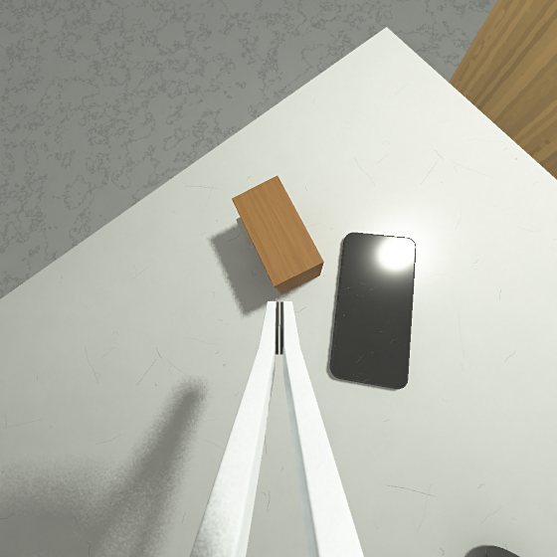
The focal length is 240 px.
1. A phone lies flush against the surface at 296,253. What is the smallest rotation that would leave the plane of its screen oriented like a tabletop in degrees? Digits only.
0
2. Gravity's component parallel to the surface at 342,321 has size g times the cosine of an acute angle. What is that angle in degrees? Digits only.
89
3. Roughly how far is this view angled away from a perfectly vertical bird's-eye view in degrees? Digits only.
12
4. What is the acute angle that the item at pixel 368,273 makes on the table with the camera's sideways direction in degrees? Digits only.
82
